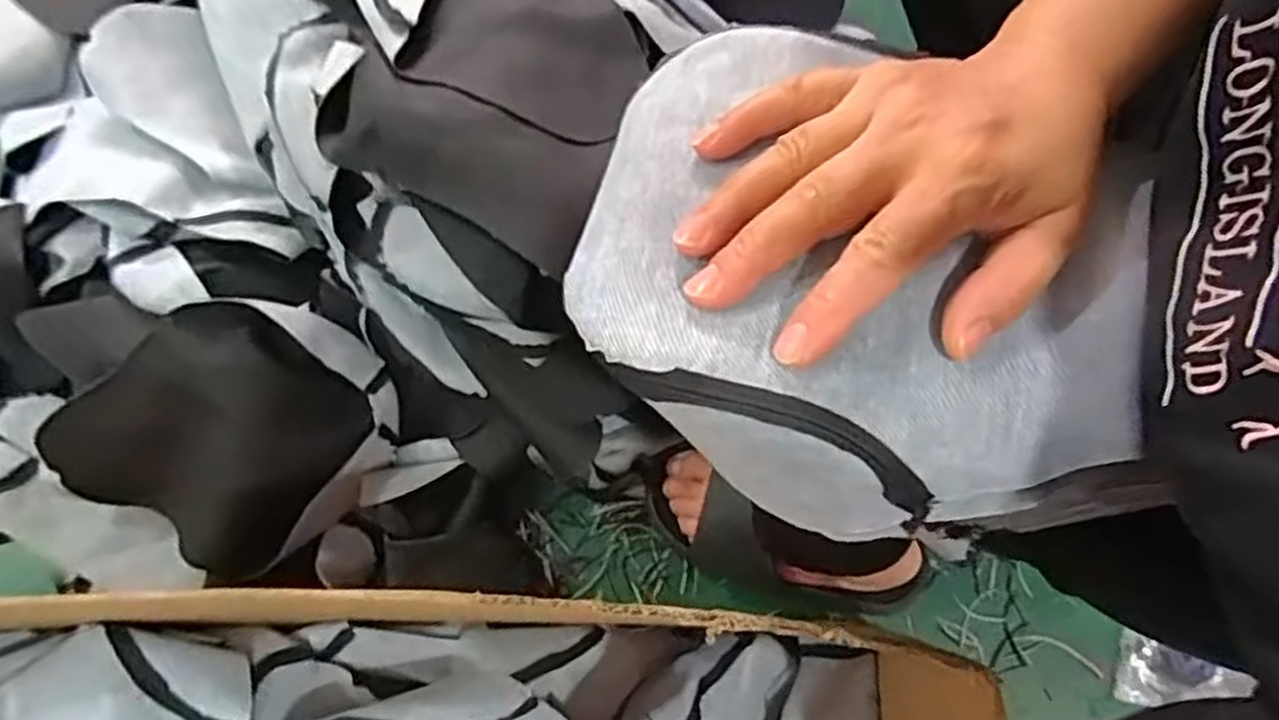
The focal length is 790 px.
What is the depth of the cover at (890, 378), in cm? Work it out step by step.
Edge pixels: (563, 283), (1148, 283)
Real size ≈ 21.3 cm
Size in pixels = 1148 − 563 = 585 px
Depth = focal length × real size ÷ size in pixels = 790 × 21.3 ÷ 585 = 28.8 cm
